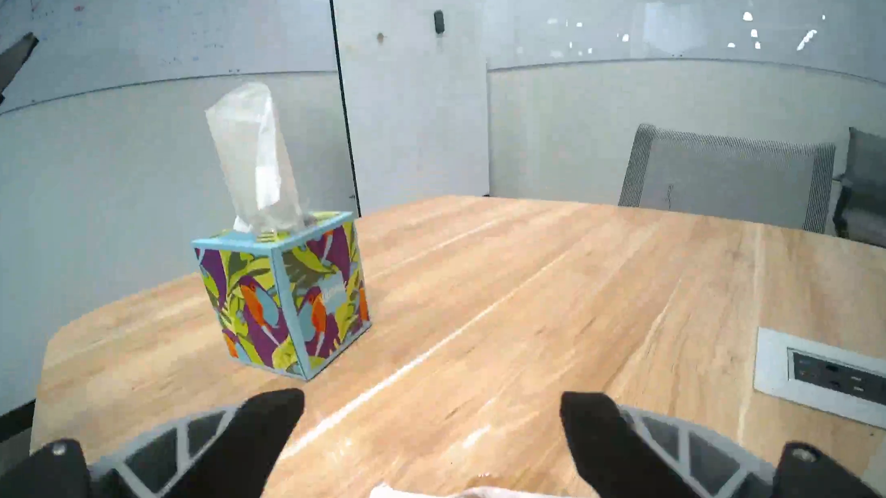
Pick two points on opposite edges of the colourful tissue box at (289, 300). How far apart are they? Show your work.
Real size ~ 14.6 cm
Edge pixels: (217, 315), (364, 285)
Size in the image = sqrt((364 - 217)**2 + (315 - 285)**2) = 150 px
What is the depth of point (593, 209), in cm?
84.9
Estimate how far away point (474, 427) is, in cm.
29.1
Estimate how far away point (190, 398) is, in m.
0.34
